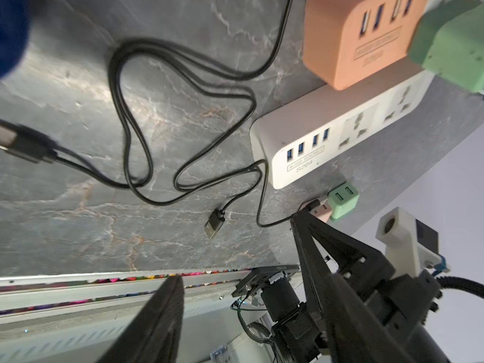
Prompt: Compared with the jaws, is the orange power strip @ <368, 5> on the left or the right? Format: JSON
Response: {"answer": "right"}

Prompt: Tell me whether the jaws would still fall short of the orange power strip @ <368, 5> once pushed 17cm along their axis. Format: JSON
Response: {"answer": false}

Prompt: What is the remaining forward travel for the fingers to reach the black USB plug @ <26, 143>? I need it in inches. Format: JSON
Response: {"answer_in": 1.3}

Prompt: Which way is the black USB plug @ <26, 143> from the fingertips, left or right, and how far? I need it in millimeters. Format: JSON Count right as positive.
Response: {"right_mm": -97}

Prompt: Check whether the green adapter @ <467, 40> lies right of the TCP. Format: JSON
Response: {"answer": true}

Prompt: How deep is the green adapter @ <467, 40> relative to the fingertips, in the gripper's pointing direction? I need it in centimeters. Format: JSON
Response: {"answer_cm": 7.5}

